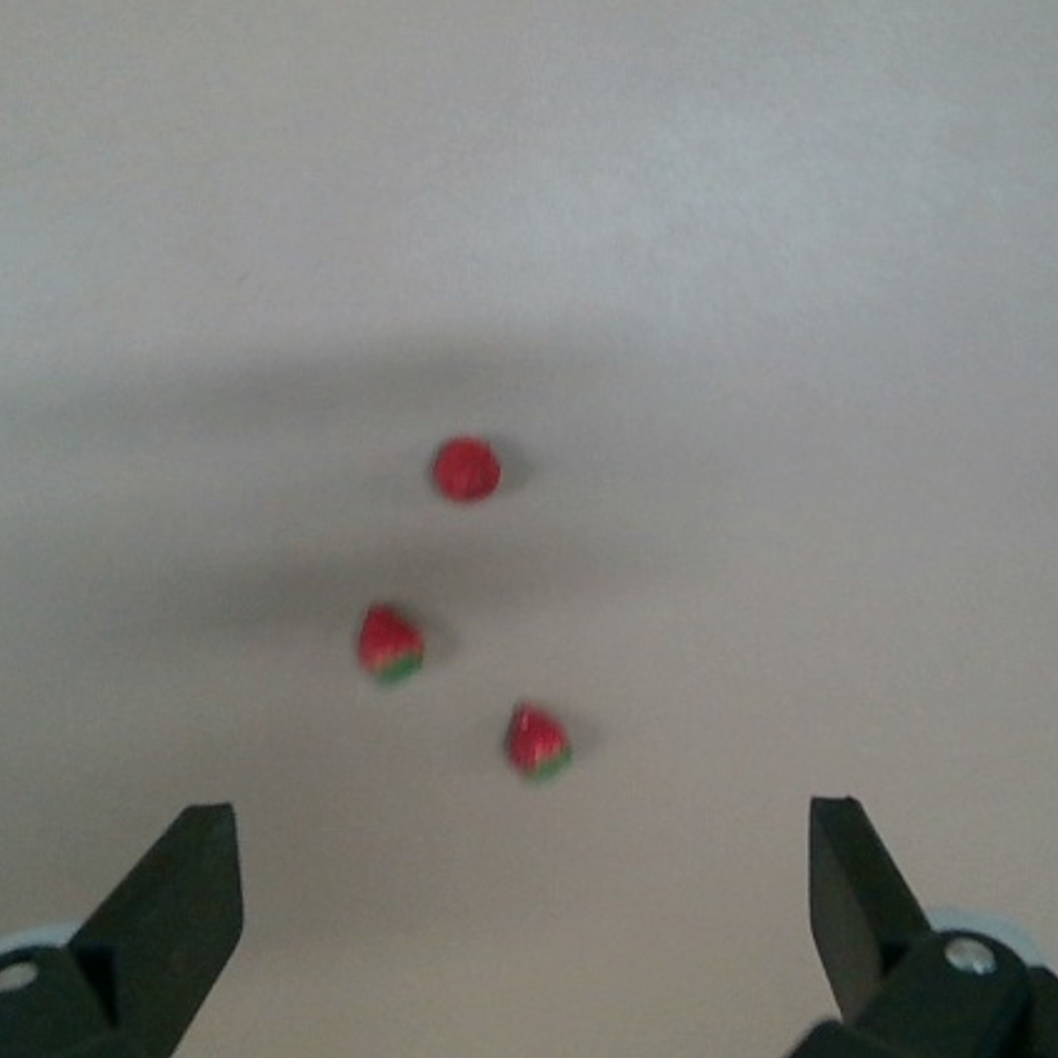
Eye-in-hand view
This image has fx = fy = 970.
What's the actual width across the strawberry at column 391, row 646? Roughly 34 mm.
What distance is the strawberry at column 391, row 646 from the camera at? Roughly 483 mm.
